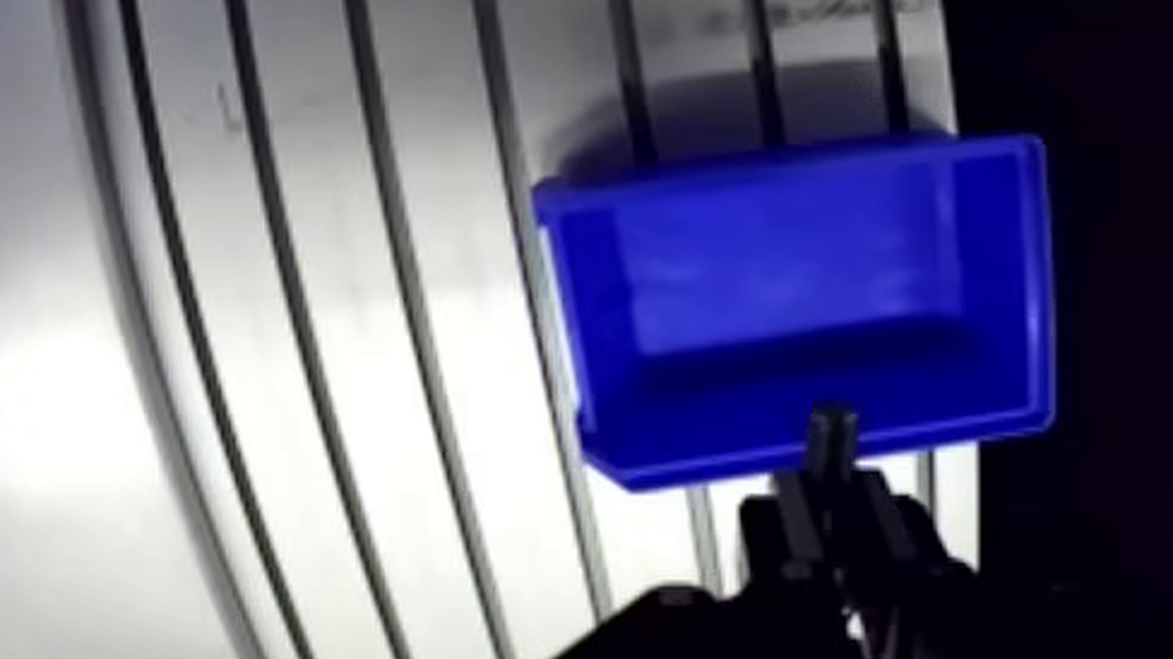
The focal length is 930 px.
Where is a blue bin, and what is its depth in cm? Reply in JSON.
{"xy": [789, 280], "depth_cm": 36.0}
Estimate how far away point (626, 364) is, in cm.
35.7
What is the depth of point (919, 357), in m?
0.360
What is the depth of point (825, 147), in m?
0.312
